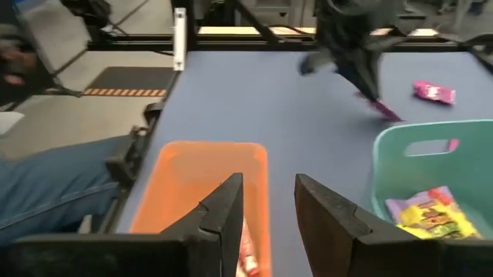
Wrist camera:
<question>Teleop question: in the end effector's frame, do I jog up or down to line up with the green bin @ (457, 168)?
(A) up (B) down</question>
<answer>B</answer>
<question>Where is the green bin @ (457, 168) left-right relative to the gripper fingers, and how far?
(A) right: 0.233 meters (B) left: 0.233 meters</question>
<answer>A</answer>
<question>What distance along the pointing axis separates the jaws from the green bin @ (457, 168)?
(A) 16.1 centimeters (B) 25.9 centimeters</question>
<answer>A</answer>
